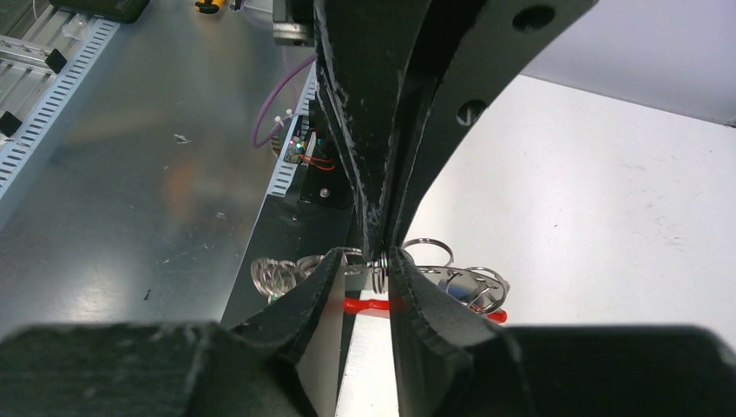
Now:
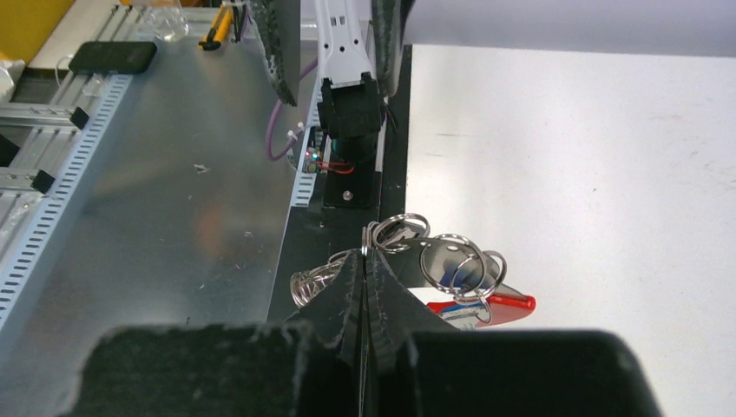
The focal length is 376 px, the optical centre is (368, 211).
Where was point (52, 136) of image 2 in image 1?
[23, 75]
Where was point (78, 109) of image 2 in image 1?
[55, 51]
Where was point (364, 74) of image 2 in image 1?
hidden
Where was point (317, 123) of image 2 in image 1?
[305, 113]
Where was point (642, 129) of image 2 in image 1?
[610, 175]
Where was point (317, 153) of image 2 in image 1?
[301, 143]
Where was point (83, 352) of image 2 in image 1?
[35, 309]
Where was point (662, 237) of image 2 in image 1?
[605, 280]
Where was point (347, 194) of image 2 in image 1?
[324, 191]
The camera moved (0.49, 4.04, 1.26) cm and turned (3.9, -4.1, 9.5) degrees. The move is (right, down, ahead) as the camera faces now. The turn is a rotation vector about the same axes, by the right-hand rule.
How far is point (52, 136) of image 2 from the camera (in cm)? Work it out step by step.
In image 1: (23, 75)
Lens distortion: small
Without the rotation = (23, 75) rotated by (-3.9, 4.1, -9.5) degrees = (61, 162)
Disparity in y = 162 - 136 = 26 px
Pixels from centre = 162 - 211 = -49 px
Depth = (focal length * move down - pixels from centre * move ahead) / disparity = (376 * 4.04 - (-49) * 1.26) / 26 = (1519.04 - (-61.74)) / 26 = 1580.78 / 26 = 60.8 cm
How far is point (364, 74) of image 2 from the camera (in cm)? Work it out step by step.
In image 1: hidden, so can't triangulate
Depth: about 44.0 cm
